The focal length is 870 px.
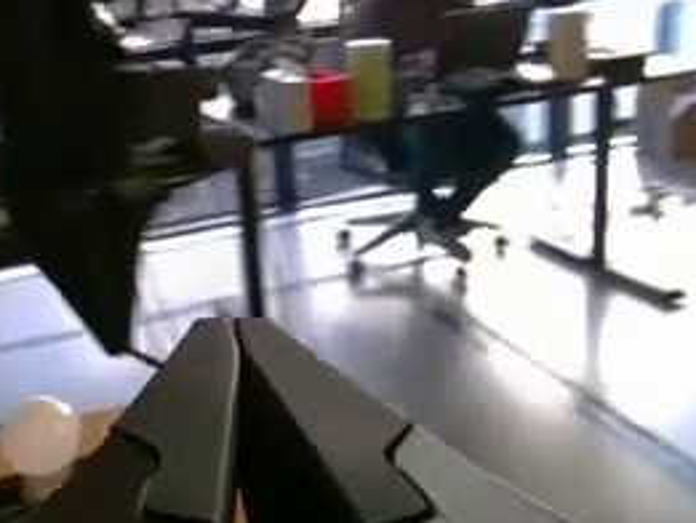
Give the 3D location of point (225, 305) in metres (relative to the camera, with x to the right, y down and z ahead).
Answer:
(-0.453, 0.159, 3.139)

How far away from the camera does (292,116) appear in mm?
2338

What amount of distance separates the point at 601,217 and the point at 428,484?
3.441 m

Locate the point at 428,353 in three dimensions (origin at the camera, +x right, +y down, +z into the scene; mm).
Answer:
(232, 285, 2862)

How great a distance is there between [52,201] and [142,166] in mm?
48

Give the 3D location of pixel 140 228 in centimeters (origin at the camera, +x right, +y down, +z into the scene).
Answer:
(-9.7, -1.5, 39.4)

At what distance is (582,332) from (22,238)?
2.762m

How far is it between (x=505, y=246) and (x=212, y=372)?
3665 millimetres

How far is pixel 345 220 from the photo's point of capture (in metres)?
3.814

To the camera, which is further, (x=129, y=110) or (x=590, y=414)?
(x=590, y=414)

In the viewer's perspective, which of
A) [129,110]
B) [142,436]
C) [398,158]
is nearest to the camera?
[142,436]

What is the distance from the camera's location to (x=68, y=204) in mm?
368

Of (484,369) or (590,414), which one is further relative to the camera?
(484,369)

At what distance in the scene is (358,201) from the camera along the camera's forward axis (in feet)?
12.934

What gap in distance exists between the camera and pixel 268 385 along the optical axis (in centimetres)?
8.7

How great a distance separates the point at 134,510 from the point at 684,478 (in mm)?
2380

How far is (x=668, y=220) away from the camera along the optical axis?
388.7cm

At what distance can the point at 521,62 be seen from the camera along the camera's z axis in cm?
294.9

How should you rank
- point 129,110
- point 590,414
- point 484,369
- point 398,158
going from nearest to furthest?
point 129,110 → point 590,414 → point 484,369 → point 398,158

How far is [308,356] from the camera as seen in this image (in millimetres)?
94

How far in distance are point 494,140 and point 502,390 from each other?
0.994 meters

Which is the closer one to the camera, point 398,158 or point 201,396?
point 201,396

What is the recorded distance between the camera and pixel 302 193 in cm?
396.4
